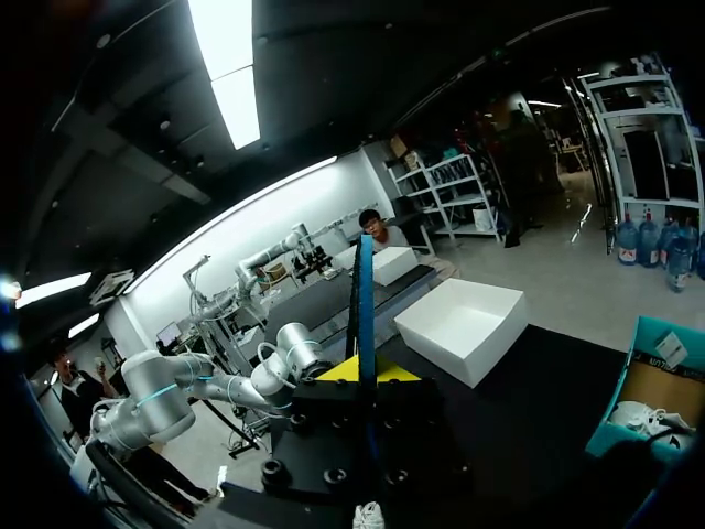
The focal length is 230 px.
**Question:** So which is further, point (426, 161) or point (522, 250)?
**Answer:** Point (426, 161).

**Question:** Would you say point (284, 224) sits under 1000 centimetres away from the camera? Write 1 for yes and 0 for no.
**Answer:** 1

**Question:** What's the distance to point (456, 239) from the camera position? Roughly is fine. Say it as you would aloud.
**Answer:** Four hundred eleven centimetres.

